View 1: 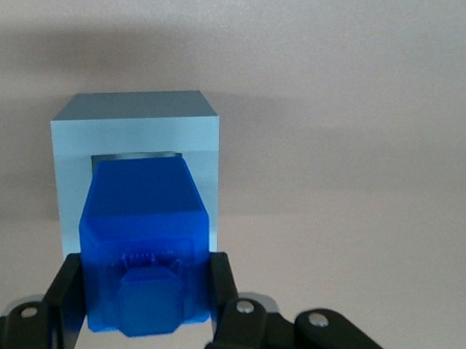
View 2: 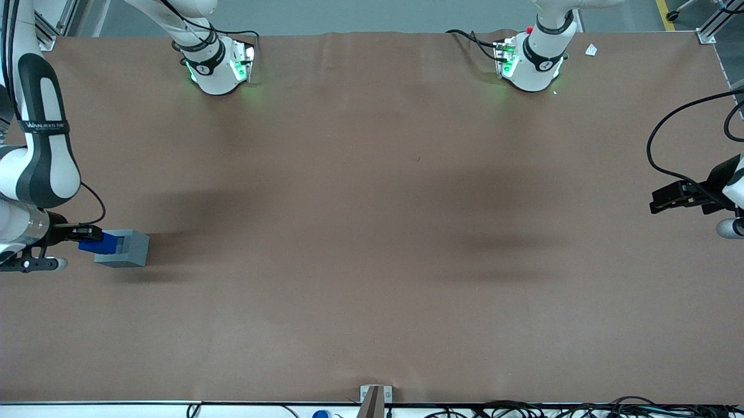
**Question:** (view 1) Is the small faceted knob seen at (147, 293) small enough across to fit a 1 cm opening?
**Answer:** No.

